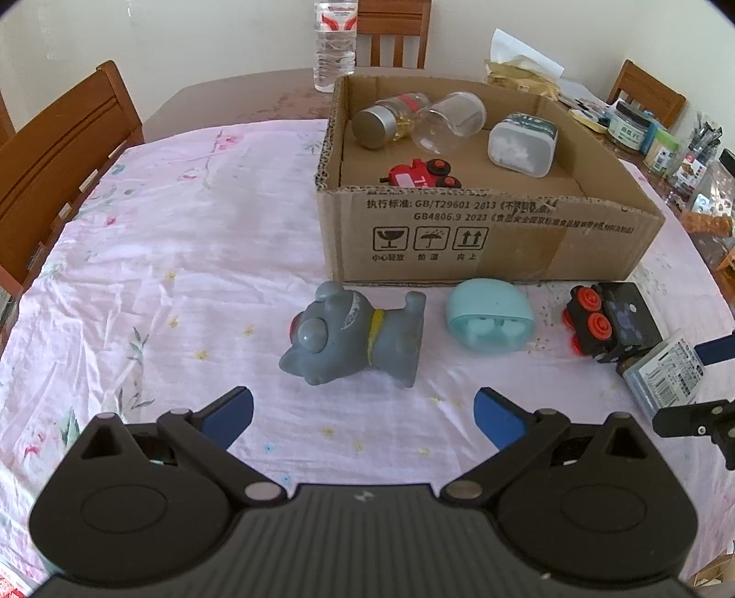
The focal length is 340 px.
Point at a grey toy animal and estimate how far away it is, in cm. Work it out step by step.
Pixel: (340, 335)
Edge pixels: (347, 375), (357, 291)
Apparent size = sqrt((357 - 347)^2 + (375 - 291)^2) = 85 px
Real size ≈ 4.2 cm
Distance = focal length * real size / apparent size = 340 * 4.2 / 85 = 16.8 cm
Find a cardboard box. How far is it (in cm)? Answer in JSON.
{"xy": [585, 221], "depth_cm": 17.8}
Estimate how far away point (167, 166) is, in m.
0.318
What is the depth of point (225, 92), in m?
0.472
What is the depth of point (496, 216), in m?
0.179
